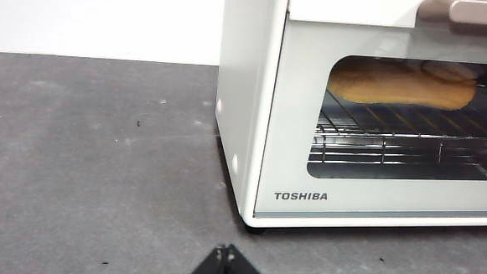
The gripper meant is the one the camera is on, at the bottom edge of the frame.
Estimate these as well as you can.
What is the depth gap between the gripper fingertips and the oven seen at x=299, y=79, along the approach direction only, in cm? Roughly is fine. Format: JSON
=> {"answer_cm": 13}
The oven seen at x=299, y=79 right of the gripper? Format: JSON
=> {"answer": true}
